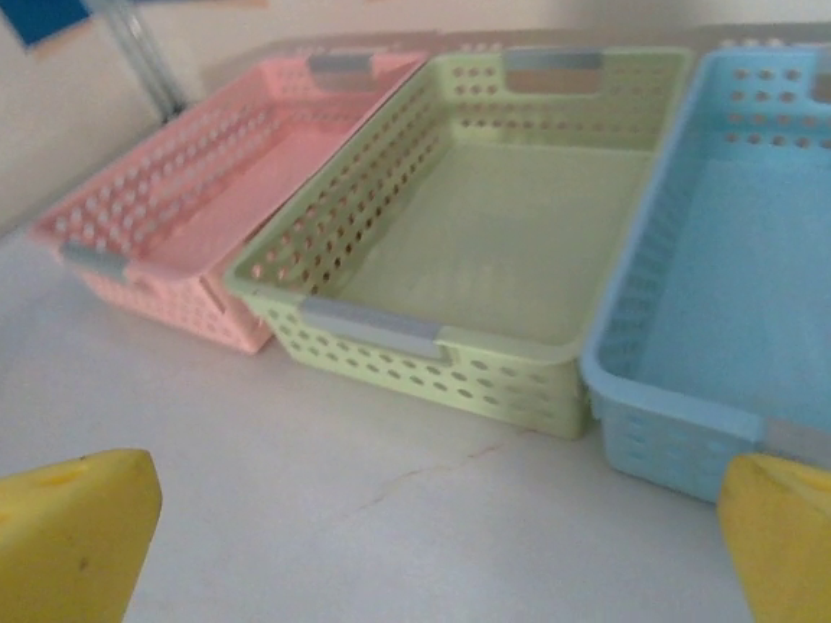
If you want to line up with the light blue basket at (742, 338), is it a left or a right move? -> right
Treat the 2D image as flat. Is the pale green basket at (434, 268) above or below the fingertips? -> above
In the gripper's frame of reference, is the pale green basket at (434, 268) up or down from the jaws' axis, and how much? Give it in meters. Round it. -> 0.10 m down
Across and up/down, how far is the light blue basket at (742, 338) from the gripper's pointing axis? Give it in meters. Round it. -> 0.17 m right, then 0.09 m down
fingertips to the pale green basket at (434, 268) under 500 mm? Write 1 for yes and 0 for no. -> 1
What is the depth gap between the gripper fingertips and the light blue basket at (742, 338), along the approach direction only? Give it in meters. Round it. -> ~0.19 m
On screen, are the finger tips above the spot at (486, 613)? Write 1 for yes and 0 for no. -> 1
